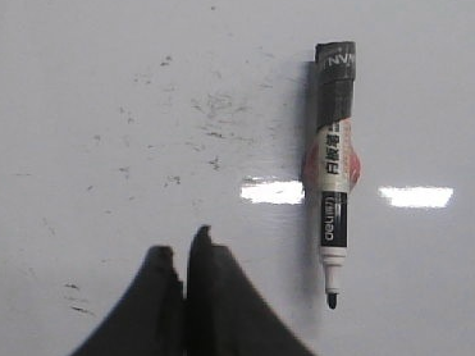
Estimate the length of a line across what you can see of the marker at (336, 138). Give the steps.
True size ≈ 13.0 cm
Opposite edges: (335, 43), (338, 292)
Size in the image = √((338 − 335)² + (292 − 43)²) = 249 px
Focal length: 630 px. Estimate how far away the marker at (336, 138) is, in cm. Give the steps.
Distance from the camera = focal length × true size / size in the image = 630 × 13.0 / 249 = 32.9 cm
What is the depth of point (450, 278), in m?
0.345
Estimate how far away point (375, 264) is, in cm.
34.7
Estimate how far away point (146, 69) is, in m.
0.356
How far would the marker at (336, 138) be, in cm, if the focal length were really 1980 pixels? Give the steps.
Distance from the camera = focal length × true size / size in the image = 1980 × 13.0 / 249 = 103.4 cm
